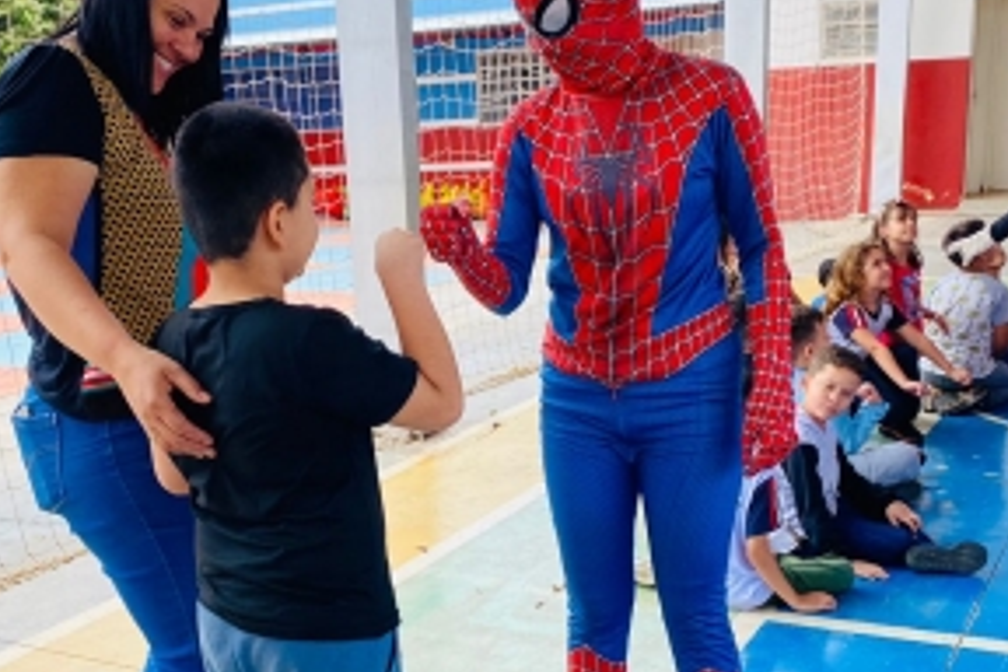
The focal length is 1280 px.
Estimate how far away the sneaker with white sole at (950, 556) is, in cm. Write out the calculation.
Edge pixels: (905, 556), (987, 559)
Actual size ≈ 24.4 cm
Apparent size = √((987 − 905)² + (559 − 556)²) = 82 px
Distance from the camera = focal length × actual size ÷ apparent size = 1280 × 24.4 ÷ 82 = 380.9 cm
